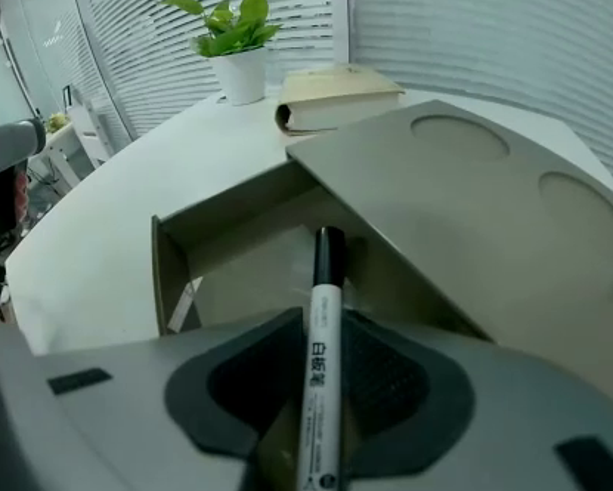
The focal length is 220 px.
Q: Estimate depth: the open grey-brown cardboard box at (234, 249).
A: It's roughly 0.158 m from the lens.
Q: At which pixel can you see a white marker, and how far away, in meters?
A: (321, 373), 0.106 m
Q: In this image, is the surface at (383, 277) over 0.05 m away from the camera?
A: Yep.
